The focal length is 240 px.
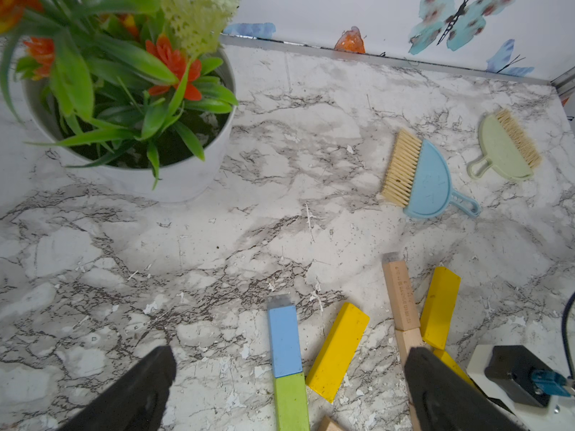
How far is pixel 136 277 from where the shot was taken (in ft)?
0.78

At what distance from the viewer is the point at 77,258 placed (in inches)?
9.03

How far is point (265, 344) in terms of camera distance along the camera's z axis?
0.25m

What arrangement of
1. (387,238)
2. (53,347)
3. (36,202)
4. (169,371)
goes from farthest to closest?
(387,238) → (36,202) → (53,347) → (169,371)

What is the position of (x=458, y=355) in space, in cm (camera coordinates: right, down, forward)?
(21.7, 16.7, 30.5)

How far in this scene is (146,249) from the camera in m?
0.25

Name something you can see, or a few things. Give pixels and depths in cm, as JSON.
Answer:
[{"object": "potted plant", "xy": [126, 130], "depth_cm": 12.8}]

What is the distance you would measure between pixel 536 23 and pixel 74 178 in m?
0.70

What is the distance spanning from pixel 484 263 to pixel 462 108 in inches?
9.88

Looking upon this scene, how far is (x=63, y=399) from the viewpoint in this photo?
0.663 feet

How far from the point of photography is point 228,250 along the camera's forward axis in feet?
0.87

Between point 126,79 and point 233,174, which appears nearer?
point 126,79

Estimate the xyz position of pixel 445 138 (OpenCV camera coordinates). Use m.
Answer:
(0.256, -0.117, 0.394)

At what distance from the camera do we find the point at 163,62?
0.386 feet

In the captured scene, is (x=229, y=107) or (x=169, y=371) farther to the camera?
(x=229, y=107)

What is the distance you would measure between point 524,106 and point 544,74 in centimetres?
12.7

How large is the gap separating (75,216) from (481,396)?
0.32m

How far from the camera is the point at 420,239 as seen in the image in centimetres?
33.4
